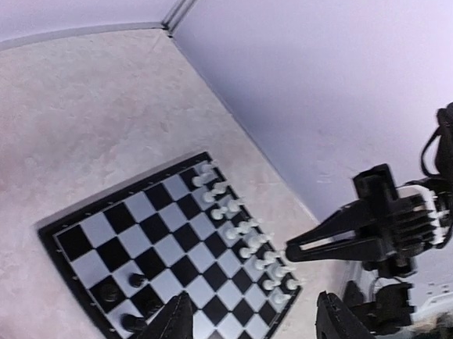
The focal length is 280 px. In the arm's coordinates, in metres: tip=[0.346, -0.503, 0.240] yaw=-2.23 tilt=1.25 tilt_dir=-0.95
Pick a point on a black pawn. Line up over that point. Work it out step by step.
Black pawn: at (134, 323)
Where the gripper would land: (111, 327)
Offset right in the picture ≈ 0.023 m
Offset up in the picture ≈ 0.009 m
Picture right, in the arm's axes = (cos(yaw), sin(yaw)) = (cos(-2.23), sin(-2.23)) = (-0.612, -0.790)
Picture up, in the arm's axes = (-sin(yaw), cos(yaw)) = (0.790, -0.612)
Move = offset right × picture right + offset up × picture up = 0.023 × (-0.612, -0.790) + 0.009 × (0.790, -0.612) = (-0.007, -0.024) m
Goal = tip + move = (0.346, -0.503) + (-0.007, -0.024) = (0.339, -0.527) m
Length of the move = √((-0.007)² + (-0.024)²) = 0.025 m
Lined up already (within 0.02 m)? 0.025 ≥ 0.02, so no
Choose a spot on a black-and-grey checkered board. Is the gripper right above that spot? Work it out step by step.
Black-and-grey checkered board: at (154, 230)
Where the gripper would land: (111, 327)
Offset right in the picture ≈ 0.030 m
Offset up in the picture ≈ 0.124 m
Picture right, in the arm's axes = (cos(yaw), sin(yaw)) = (cos(-2.23), sin(-2.23)) = (-0.612, -0.790)
Picture up, in the arm's axes = (-sin(yaw), cos(yaw)) = (0.790, -0.612)
Move = offset right × picture right + offset up × picture up = 0.030 × (-0.612, -0.790) + 0.124 × (0.790, -0.612) = (0.080, -0.100) m
Goal = tip + move = (0.346, -0.503) + (0.080, -0.100) = (0.426, -0.603) m
Length of the move = √(0.080² + (-0.100)²) = 0.128 m
Lined up (within 0.02 m)? 0.128 ≥ 0.02, so no
